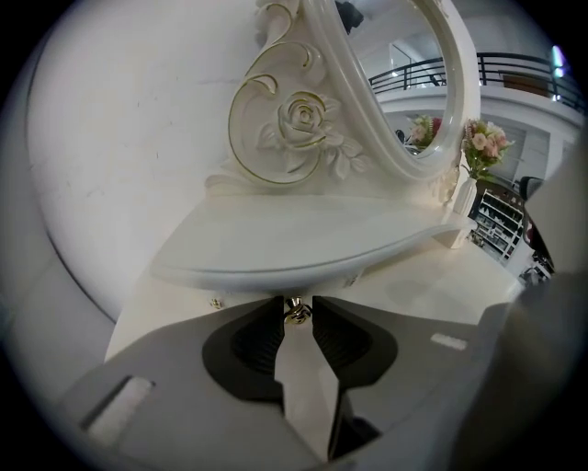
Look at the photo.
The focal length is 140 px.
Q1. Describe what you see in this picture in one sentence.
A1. My gripper is in front of an ornate white dressing table with carved, gold-trimmed decoration and a mirror, with flowers and a railing in the background.

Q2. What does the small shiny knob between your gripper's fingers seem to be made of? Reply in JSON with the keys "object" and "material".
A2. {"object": "knob", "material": "gold-coloured metal"}

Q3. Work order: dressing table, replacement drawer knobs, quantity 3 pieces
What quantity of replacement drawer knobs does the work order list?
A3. 3 pieces

Q4. How far is the small brass drawer knob @ (296,314) from me, looking through this camera? Tell me briefly.
A4. The small brass drawer knob @ (296,314) sits about 9.6 centimeters away.

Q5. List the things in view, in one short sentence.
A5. I can see a white dressing table, a mirror, a carved rose, small gold-coloured knobs, a bunch of flowers, a railing, shelves and my gripper.

